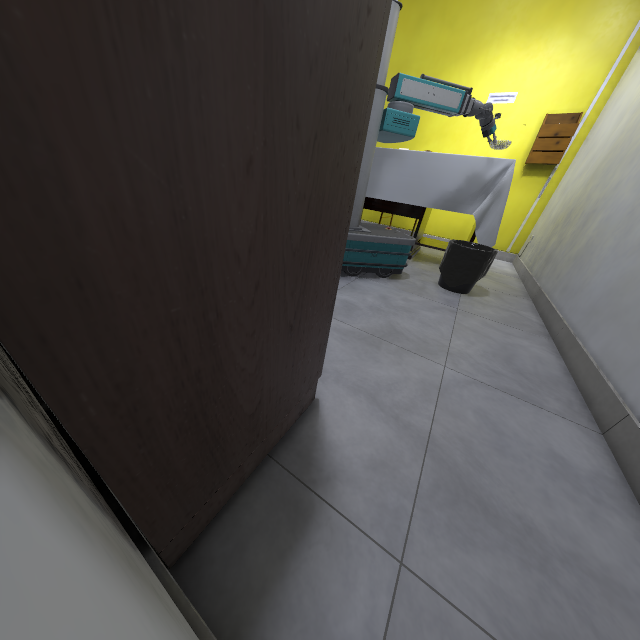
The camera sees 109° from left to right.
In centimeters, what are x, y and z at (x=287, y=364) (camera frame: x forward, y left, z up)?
(40.8, 5.8, -7.9)

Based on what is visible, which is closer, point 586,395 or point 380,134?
point 586,395

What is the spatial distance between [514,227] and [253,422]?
322.9cm

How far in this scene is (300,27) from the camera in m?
0.191

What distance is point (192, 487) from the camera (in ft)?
1.007

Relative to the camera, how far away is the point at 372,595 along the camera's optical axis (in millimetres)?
341

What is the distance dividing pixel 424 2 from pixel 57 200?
3.784m

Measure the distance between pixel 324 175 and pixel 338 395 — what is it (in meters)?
0.538

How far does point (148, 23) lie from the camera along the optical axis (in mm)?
120

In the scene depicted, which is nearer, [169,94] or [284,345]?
[169,94]

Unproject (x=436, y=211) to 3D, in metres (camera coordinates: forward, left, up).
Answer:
(2.765, -1.404, 1.308)

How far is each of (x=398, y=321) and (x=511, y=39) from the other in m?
2.932

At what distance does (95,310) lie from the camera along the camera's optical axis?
0.481ft

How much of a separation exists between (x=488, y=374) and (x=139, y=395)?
99.2 centimetres

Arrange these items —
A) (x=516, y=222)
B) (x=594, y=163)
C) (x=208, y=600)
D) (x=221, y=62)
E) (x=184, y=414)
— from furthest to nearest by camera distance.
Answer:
(x=516, y=222) > (x=594, y=163) > (x=208, y=600) > (x=184, y=414) > (x=221, y=62)

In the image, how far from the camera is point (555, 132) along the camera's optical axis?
200.3cm

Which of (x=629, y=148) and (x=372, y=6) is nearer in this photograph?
(x=372, y=6)

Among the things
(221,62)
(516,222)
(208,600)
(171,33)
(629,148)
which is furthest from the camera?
(516,222)

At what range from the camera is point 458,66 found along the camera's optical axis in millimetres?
2225

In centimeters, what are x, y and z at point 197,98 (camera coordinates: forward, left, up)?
(15.0, 8.0, 14.4)

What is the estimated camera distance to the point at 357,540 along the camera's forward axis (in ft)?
1.284

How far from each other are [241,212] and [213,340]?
0.426 feet

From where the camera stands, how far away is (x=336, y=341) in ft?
2.852
